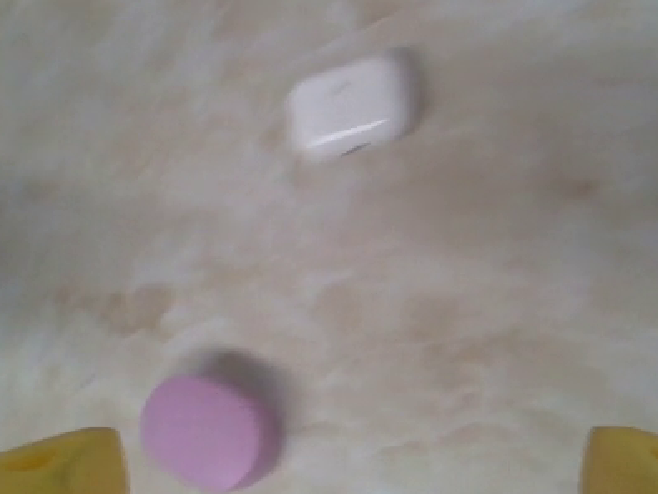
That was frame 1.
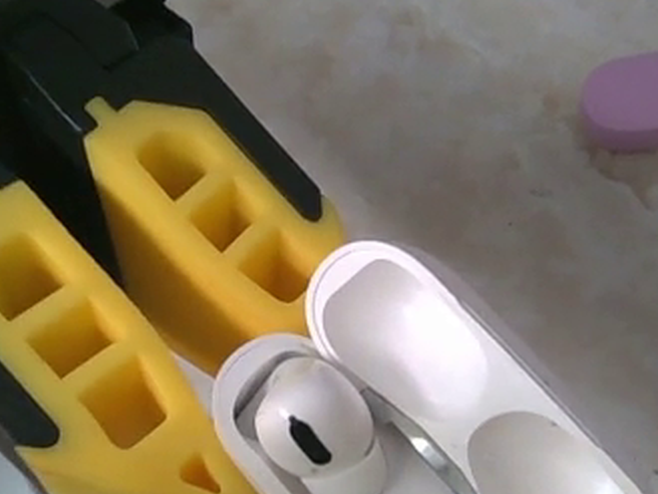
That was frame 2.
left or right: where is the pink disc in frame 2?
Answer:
right
